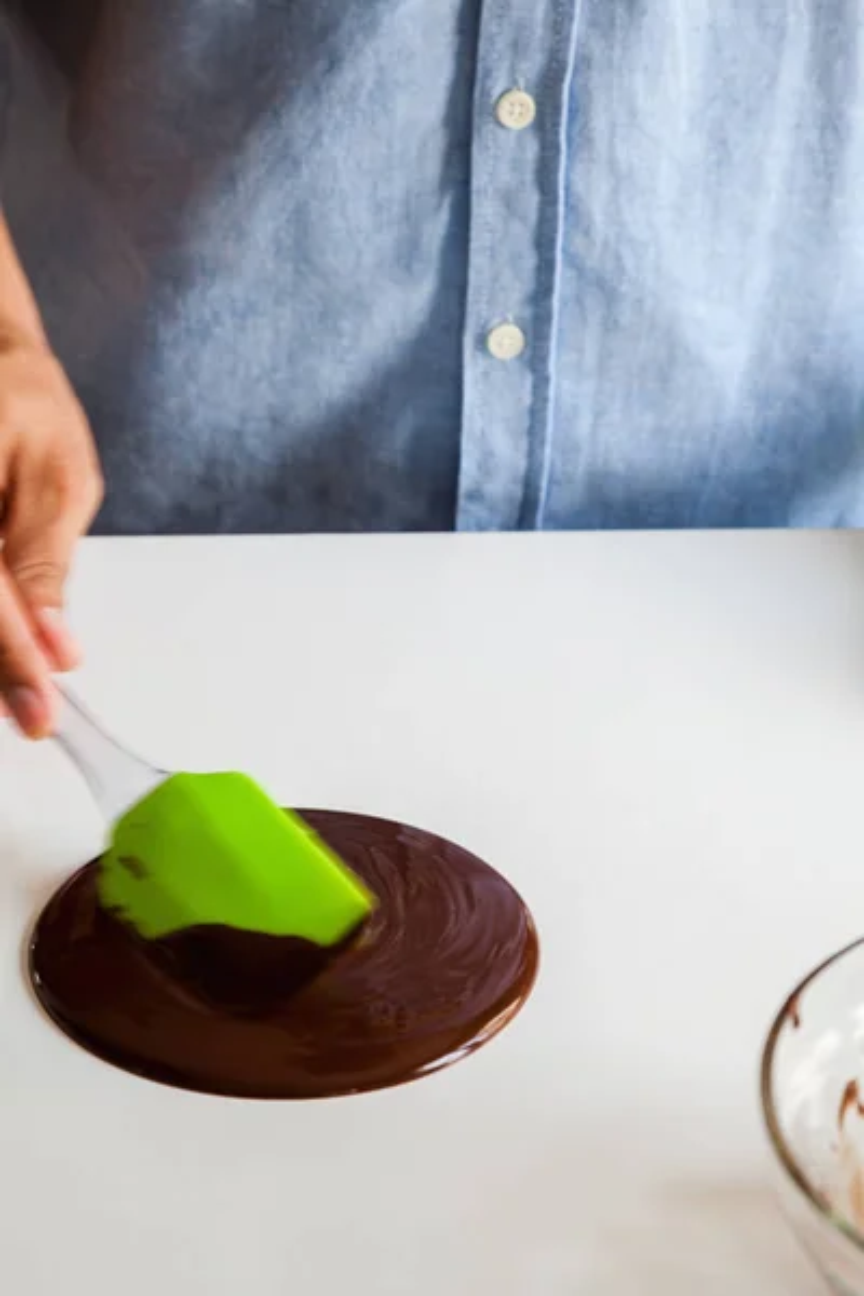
* **the melted chocolate pool located at x=333, y=1016 end-to-end length:** 165 mm.
* **the green silicone spatula located at x=208, y=849 measured width:** 64 mm.
* **width across the clear plastic handle located at x=102, y=761:** 17 mm.
* **the green silicone spatula located at x=208, y=849 camera range:** 891 mm.
